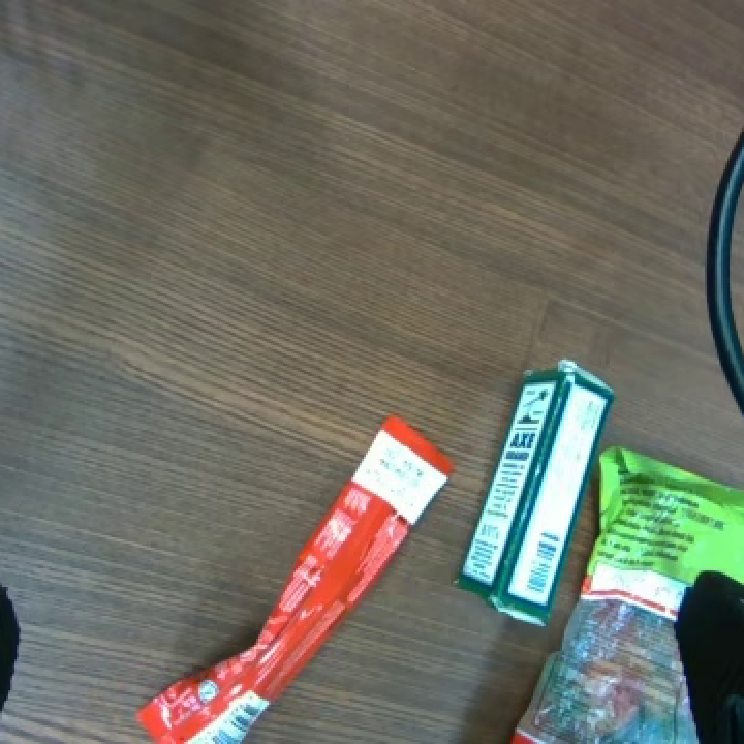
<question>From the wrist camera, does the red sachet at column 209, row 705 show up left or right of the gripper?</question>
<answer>Left.</answer>
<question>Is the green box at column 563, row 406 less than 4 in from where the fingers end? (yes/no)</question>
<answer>No.</answer>
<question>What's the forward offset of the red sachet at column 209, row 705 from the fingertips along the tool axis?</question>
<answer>0.090 m.</answer>
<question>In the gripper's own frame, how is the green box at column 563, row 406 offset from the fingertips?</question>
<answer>Right 0.083 m / down 0.053 m / forward 0.157 m.</answer>
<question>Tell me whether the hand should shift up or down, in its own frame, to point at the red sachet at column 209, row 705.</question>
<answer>Down.</answer>
